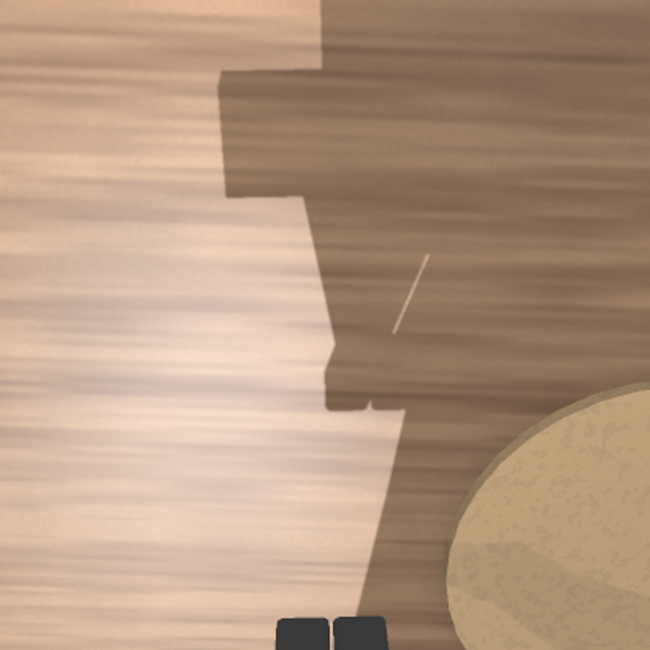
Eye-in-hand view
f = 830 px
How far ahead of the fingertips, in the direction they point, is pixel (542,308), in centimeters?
5.2 cm

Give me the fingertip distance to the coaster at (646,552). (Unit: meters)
0.092 m

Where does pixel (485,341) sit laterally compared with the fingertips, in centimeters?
3.4 cm to the right

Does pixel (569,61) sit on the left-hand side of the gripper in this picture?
Nope

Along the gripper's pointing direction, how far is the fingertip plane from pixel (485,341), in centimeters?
5.2 cm

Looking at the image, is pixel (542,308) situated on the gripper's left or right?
Right

